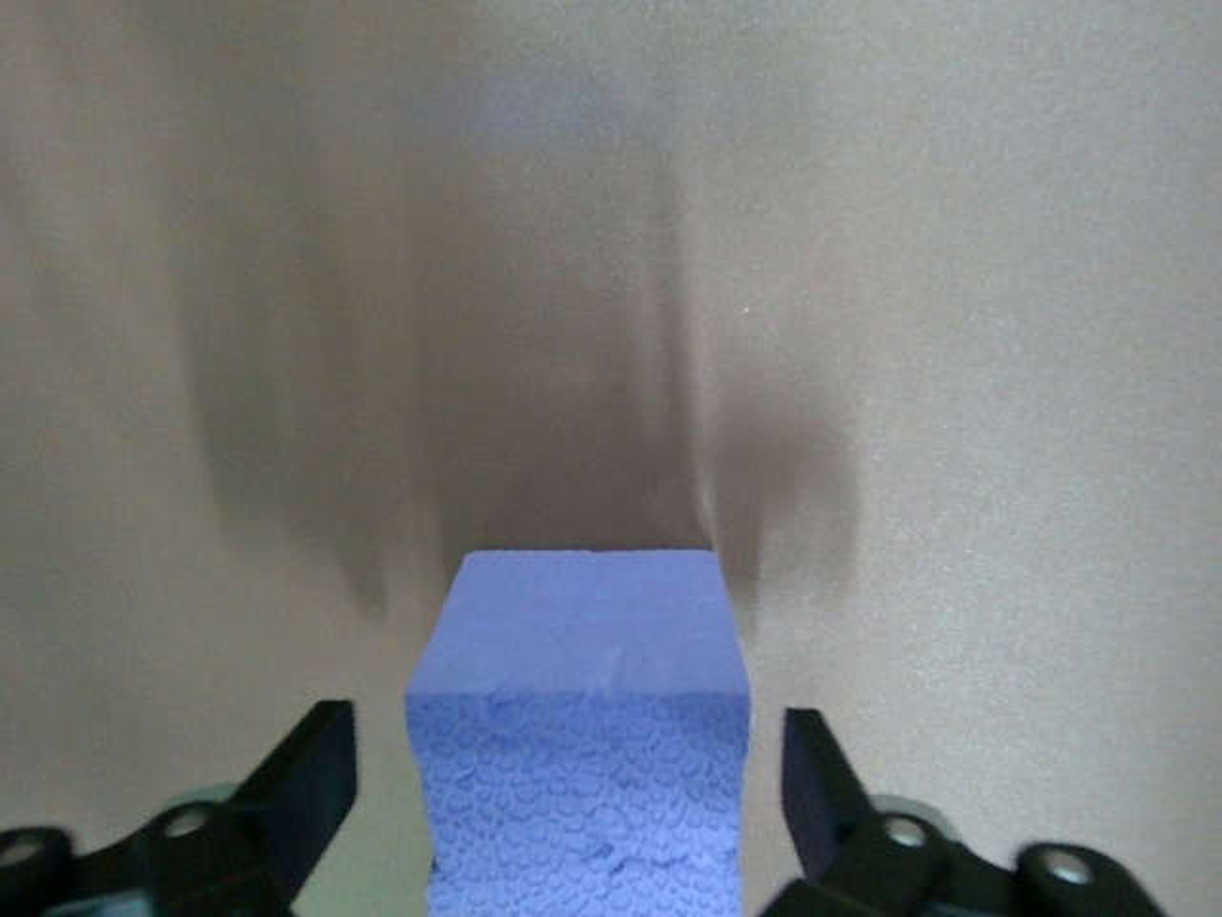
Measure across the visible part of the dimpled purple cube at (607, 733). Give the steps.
Real span: about 5.5 cm
Endpoints: (409, 733), (747, 733)
Span in the image = 747 - 409 = 338 px
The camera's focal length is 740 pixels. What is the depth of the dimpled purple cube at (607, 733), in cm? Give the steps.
Depth = focal length * real span / span in the image = 740 * 5.5 / 338 = 12.0 cm
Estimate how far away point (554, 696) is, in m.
0.12
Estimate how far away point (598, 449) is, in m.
0.17
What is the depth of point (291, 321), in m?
0.18
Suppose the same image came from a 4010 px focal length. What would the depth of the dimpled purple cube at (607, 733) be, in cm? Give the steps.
Depth = focal length * real span / span in the image = 4010 * 5.5 / 338 = 65.3 cm
